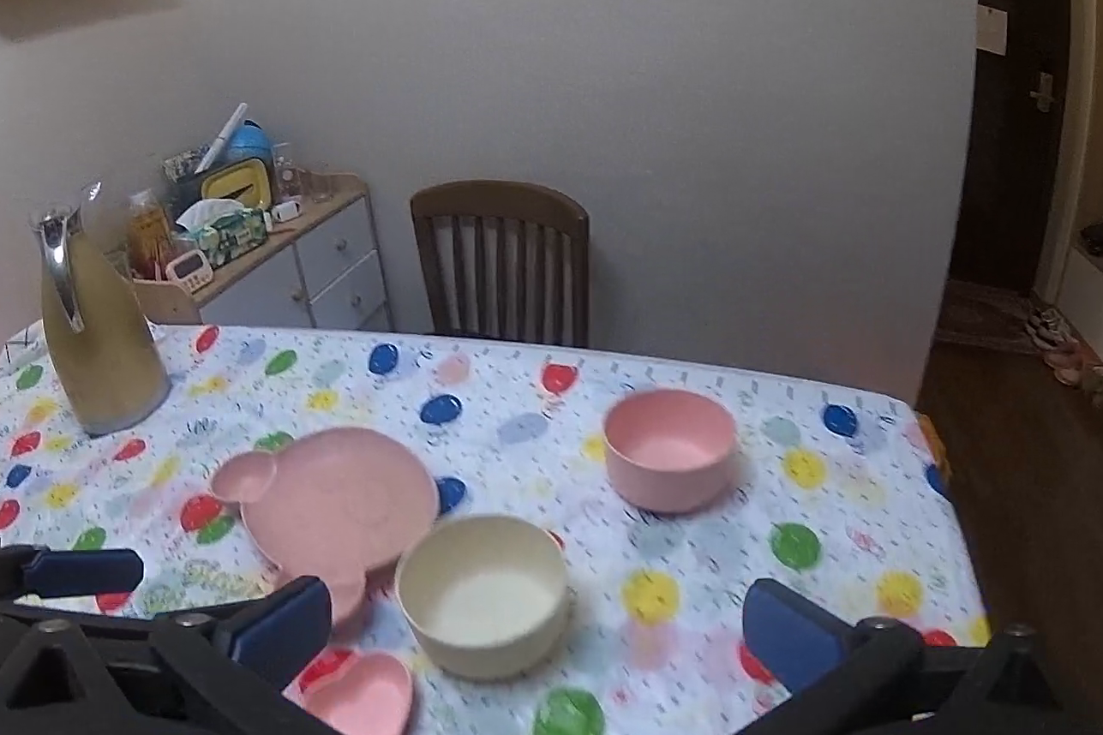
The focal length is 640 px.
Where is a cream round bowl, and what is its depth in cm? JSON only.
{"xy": [483, 594], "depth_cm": 44.4}
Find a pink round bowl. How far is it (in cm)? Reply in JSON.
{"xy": [669, 440], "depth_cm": 55.4}
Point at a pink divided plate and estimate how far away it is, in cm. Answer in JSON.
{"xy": [336, 506], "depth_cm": 52.9}
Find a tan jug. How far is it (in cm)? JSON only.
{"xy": [107, 363], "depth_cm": 61.6}
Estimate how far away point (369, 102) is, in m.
1.200
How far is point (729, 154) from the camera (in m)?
1.091
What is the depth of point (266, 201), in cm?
117.5
